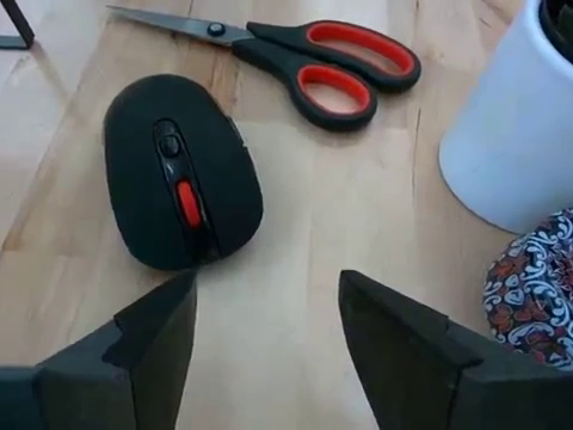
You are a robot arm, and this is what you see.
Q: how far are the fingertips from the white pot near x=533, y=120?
Approximately 10.8 cm.
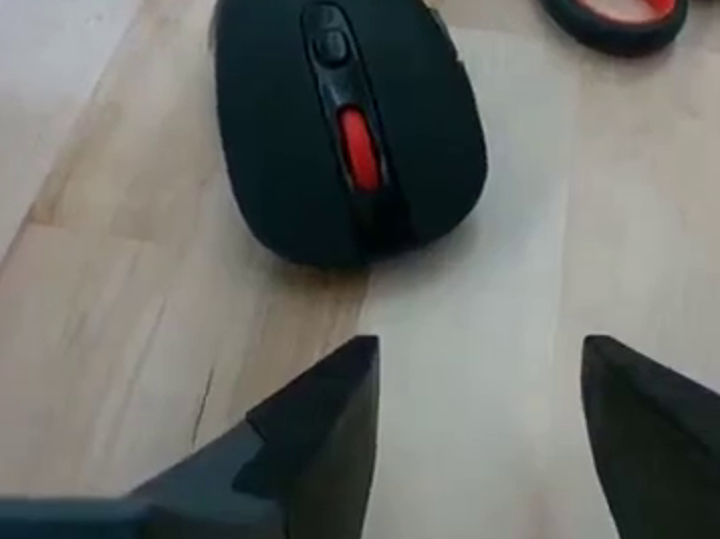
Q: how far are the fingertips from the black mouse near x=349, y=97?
Approximately 6.9 cm.
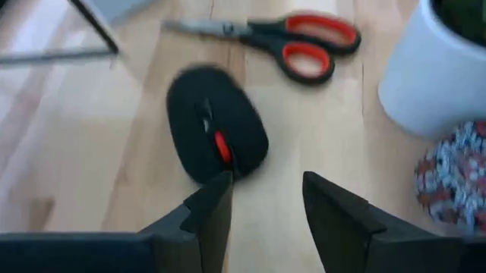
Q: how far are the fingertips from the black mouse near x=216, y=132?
Approximately 6.0 cm.
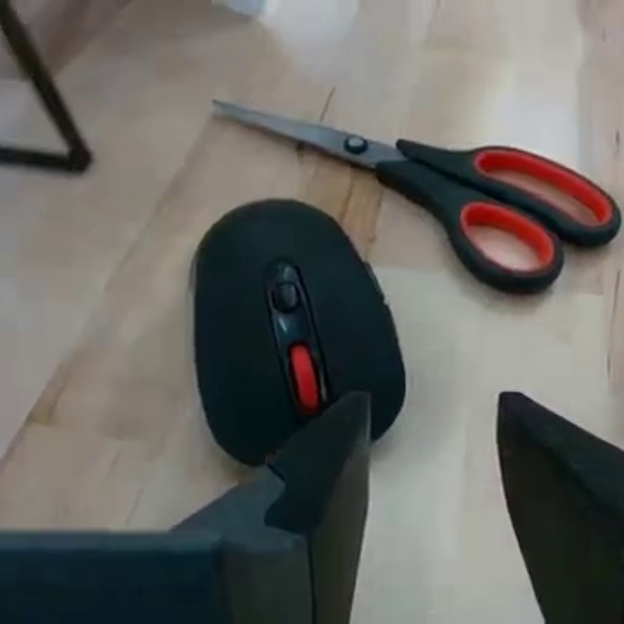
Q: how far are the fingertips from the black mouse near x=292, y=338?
Approximately 6.4 cm.
